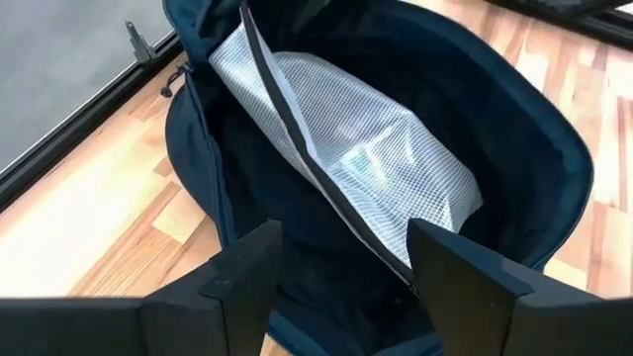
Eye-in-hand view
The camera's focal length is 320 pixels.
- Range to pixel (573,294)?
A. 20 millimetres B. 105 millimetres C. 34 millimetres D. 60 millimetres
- D.
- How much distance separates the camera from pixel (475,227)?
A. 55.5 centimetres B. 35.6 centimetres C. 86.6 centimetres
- B.
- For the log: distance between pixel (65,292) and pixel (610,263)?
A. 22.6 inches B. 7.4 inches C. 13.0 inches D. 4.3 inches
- A.
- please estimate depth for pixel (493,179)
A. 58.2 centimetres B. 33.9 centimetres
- B.
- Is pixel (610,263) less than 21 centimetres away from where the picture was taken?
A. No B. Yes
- A.
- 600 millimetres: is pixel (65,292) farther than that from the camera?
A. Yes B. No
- B.
